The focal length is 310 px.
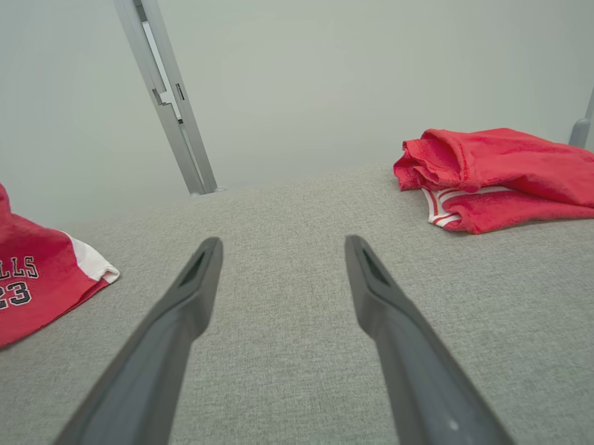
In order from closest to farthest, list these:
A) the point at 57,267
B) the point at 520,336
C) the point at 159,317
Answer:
the point at 159,317, the point at 520,336, the point at 57,267

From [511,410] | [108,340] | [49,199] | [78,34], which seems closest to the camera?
[511,410]

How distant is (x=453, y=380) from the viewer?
0.206ft

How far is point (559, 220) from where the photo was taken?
0.285m

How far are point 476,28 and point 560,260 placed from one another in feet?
2.042

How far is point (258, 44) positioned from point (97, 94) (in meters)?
0.372

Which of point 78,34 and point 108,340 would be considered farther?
point 78,34

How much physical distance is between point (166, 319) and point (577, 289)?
273 mm

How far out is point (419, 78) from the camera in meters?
0.695

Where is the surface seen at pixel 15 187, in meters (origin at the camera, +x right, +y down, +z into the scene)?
(-0.731, -0.091, 0.721)

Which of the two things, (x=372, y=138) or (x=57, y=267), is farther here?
(x=372, y=138)

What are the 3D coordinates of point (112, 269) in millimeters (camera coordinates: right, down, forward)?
(-190, 49, 299)

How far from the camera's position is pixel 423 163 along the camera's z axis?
340 millimetres

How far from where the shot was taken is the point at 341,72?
67.0 cm

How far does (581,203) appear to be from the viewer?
0.934 ft

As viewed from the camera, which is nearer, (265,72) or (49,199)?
(265,72)

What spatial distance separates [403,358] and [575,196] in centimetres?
31.8

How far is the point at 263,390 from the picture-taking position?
191mm

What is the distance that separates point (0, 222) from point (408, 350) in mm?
355

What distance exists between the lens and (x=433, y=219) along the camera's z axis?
30.0 cm

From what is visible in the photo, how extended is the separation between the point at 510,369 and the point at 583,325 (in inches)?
2.44

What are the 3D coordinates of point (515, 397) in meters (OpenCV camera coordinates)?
(0.119, 0.095, 0.171)

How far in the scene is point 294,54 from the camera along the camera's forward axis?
642 millimetres
